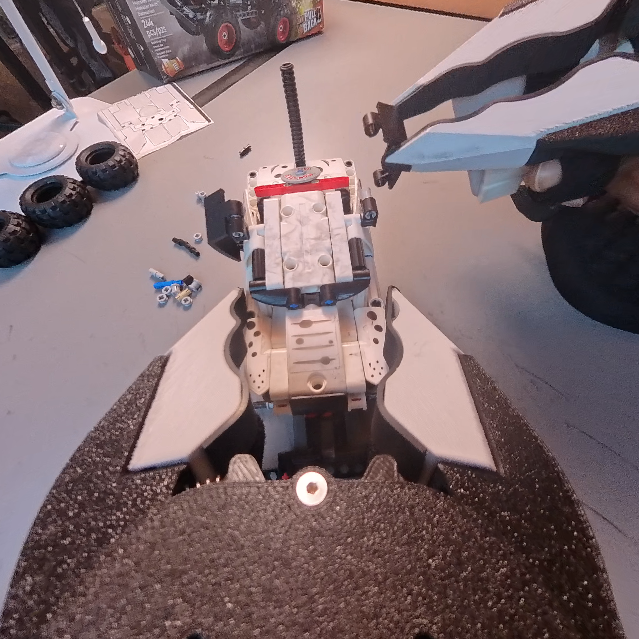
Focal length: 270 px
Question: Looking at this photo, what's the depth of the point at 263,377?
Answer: approx. 11.4cm

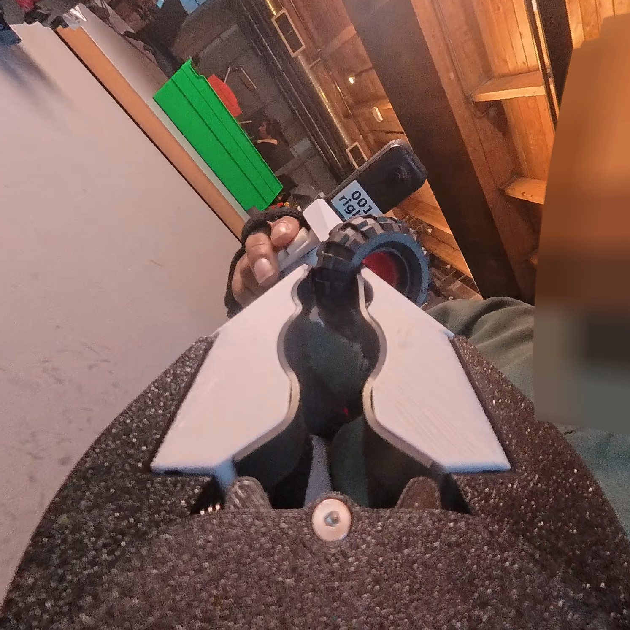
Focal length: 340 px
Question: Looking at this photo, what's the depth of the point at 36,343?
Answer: approx. 16.3cm

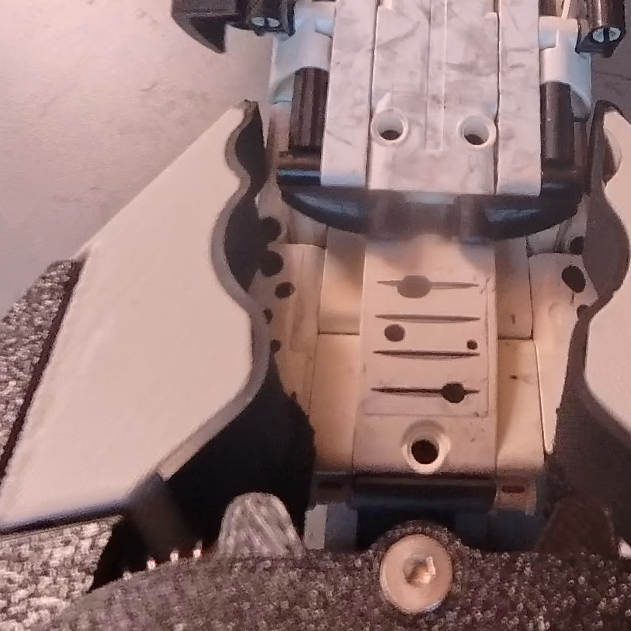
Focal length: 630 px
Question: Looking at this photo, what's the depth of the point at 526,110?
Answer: approx. 10.8cm

